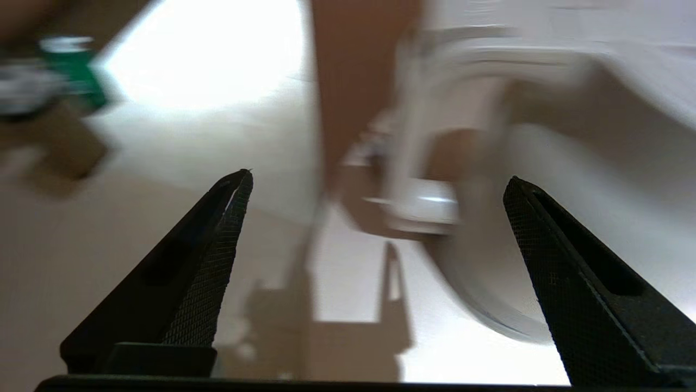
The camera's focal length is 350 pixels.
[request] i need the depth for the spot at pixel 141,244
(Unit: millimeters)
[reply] about 1118 millimeters
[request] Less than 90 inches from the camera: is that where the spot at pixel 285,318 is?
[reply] yes
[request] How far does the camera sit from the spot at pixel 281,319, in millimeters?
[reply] about 1023 millimeters
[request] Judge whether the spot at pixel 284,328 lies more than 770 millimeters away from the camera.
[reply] yes
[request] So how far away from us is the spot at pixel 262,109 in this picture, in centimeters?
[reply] about 141.3 centimeters
